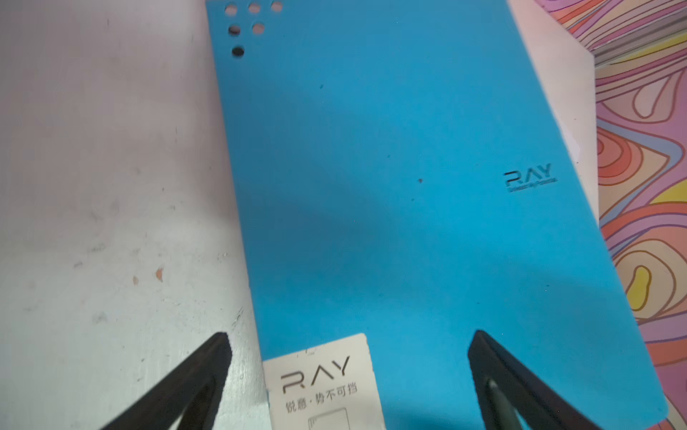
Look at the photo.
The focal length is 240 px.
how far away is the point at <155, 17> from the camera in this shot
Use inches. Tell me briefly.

The point at <155, 17> appears at a camera distance of 6.2 inches.

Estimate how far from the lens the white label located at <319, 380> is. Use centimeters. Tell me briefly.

The camera sees the white label located at <319, 380> at a depth of 13.7 centimeters.

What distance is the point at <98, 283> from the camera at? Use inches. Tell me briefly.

Along the camera's viewing axis, the point at <98, 283> is 5.6 inches out.

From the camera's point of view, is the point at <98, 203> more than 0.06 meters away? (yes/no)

yes

